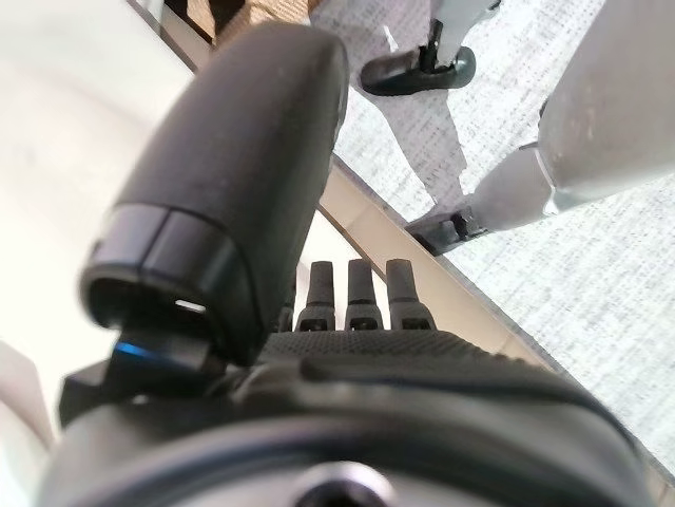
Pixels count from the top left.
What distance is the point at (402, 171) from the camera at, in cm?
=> 58.7 centimeters
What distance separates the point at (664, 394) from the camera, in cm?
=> 50.7 centimeters
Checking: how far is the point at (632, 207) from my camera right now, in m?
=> 0.512 meters
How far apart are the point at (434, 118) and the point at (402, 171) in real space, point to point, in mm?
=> 105 millimeters
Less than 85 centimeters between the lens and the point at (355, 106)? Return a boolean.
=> True
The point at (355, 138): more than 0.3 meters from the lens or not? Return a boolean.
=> True
